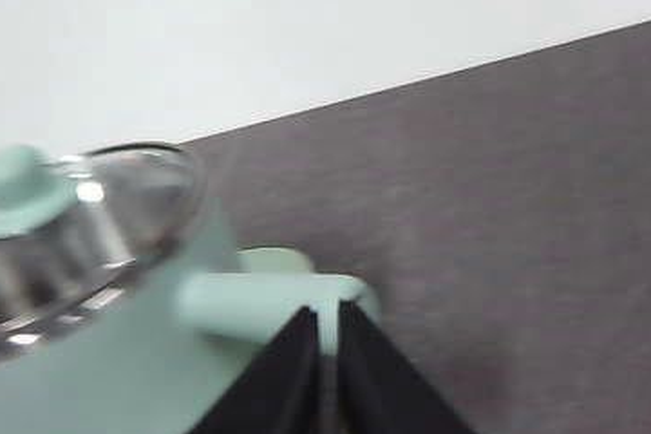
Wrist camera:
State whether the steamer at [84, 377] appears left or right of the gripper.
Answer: My answer: left.
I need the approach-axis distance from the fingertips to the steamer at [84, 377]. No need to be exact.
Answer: I'd say 7 inches.
